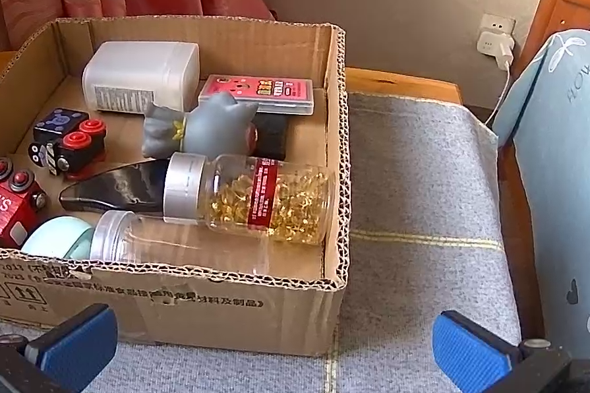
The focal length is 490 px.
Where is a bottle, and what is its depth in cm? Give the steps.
Position in the image: (257, 200)
Endpoints: (244, 232), (253, 157)
Size in the image = sqrt((253 - 244)**2 + (232 - 157)**2) = 76 px
Physical size ~ 4.3 cm
Depth = focal length * physical size / size in the image = 490 * 4.3 / 76 = 27.7 cm
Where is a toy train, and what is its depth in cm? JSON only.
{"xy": [0, 207], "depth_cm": 27.3}
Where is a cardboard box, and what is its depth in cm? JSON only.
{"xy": [227, 306], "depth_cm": 22.3}
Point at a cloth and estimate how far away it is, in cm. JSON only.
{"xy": [425, 207], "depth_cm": 34.7}
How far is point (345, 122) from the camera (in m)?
0.289
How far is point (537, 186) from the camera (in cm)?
85.1
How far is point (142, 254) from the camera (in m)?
0.240
